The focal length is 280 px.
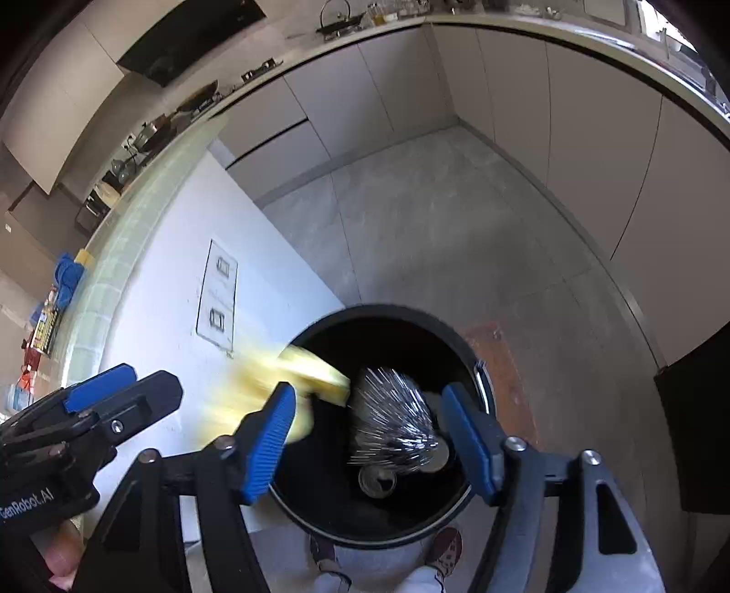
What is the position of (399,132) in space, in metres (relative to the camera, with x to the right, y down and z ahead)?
(0.205, -1.097, 1.426)

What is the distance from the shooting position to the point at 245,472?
6.6 cm

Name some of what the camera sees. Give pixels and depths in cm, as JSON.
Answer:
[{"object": "grey floor", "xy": [434, 219], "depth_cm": 113.0}, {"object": "white island wall", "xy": [182, 255], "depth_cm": 33.5}]

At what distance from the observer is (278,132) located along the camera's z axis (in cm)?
127.7

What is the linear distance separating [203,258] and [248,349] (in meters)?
0.163

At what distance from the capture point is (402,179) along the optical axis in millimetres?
1324

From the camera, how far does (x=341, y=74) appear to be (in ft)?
3.456

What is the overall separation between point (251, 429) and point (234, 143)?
5.588 ft

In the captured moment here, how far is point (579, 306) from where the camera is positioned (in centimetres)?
73.9

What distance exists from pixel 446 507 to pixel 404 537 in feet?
0.132

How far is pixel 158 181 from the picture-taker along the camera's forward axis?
0.901 feet

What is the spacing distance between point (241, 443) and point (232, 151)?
172.8 centimetres

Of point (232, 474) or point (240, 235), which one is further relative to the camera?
point (240, 235)

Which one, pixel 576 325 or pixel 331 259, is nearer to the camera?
pixel 576 325

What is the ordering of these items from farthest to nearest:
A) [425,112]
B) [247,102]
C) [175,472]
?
[425,112] → [247,102] → [175,472]

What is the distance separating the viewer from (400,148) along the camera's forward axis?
1471 millimetres

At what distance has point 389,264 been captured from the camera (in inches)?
43.60

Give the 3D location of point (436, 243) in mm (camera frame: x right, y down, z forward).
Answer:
(280, -282, 1069)
